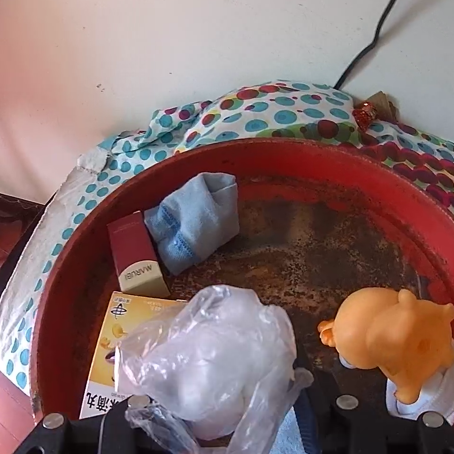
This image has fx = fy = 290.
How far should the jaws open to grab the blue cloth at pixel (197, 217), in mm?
Around 67 mm across.
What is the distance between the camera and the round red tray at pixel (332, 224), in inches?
Its depth is about 9.1 in.
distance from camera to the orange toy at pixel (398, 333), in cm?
11.2 cm from the camera.
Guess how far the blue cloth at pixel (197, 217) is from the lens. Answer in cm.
About 18.5 cm.
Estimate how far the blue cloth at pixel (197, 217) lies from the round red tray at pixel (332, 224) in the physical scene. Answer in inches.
I get 4.5 in.
